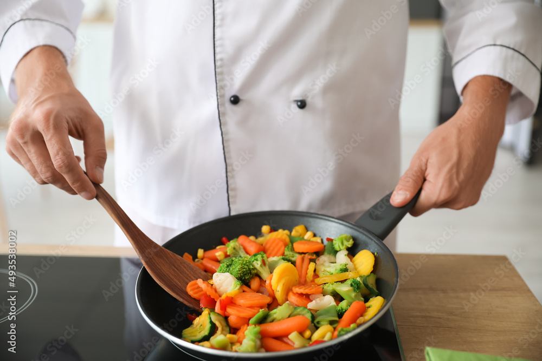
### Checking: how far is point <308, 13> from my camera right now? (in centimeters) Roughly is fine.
76 centimeters

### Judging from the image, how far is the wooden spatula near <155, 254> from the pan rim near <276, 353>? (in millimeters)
208 millimeters

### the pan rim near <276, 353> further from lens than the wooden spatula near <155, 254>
nope

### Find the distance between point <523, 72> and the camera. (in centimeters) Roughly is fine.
76 centimeters

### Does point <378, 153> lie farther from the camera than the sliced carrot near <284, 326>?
yep

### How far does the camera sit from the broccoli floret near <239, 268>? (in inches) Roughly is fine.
25 inches

